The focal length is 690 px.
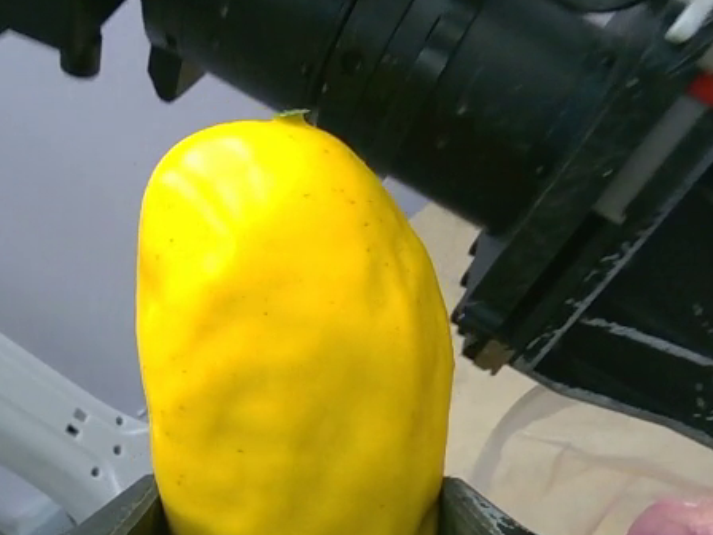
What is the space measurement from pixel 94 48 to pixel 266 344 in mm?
107

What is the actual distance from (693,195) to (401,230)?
3.44 inches

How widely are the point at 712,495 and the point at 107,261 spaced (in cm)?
55.3

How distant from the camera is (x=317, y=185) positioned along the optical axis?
0.10 meters

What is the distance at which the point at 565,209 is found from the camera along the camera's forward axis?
0.15m

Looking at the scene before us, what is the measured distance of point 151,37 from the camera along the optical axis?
17.4 centimetres

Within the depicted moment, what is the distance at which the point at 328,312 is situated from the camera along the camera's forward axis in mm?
104

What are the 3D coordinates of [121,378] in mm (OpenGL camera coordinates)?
(-252, -118, -720)

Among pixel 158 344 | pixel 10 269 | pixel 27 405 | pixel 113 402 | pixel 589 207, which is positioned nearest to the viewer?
pixel 158 344

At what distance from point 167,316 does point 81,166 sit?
572 mm

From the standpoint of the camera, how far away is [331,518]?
0.357ft

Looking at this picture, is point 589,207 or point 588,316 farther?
point 588,316

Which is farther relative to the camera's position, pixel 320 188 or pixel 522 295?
pixel 522 295

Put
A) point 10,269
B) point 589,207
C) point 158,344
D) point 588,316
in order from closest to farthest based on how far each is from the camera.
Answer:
point 158,344 → point 589,207 → point 588,316 → point 10,269

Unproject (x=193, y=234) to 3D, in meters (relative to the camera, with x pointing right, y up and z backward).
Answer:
(-0.024, 0.005, -0.101)

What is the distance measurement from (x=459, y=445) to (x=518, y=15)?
0.40 m

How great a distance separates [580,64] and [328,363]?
96 millimetres

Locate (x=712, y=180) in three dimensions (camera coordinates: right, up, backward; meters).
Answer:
(0.081, 0.019, -0.163)

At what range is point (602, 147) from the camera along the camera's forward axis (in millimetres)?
147

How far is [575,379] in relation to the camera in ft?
0.62

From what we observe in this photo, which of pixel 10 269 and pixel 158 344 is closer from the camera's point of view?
pixel 158 344

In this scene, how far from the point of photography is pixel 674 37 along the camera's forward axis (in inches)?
5.41

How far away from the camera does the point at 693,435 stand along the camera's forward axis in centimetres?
19.9
